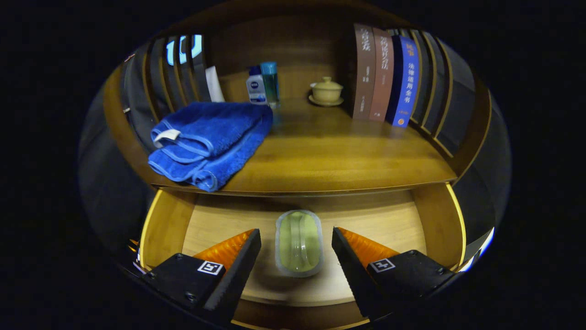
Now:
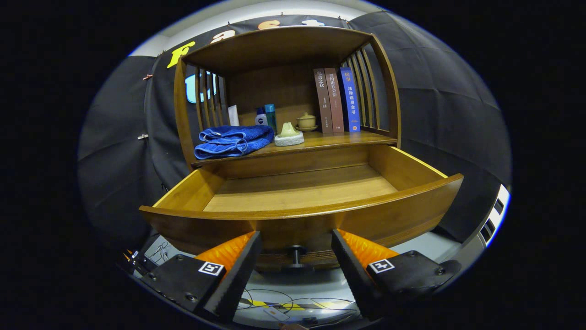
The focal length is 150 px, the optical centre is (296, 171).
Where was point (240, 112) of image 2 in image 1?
[223, 75]
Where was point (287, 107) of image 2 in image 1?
[298, 66]
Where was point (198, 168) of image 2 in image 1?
[159, 189]
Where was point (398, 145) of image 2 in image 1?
[451, 184]
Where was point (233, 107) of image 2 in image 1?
[212, 70]
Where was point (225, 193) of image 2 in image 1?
[207, 207]
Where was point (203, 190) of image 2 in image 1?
[178, 213]
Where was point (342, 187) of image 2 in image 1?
[364, 222]
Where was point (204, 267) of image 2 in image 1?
on the gripper
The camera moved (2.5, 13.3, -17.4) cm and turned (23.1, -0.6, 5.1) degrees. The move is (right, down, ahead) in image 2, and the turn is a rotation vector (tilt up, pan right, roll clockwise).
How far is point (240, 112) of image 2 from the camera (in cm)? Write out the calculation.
Match in image 1: (223, 75)
Lens distortion: too large to triangulate
Estimated depth ≈ 58.4 cm
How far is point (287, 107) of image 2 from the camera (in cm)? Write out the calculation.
Match in image 1: (298, 66)
Lens distortion: too large to triangulate
Estimated depth ≈ 58.3 cm
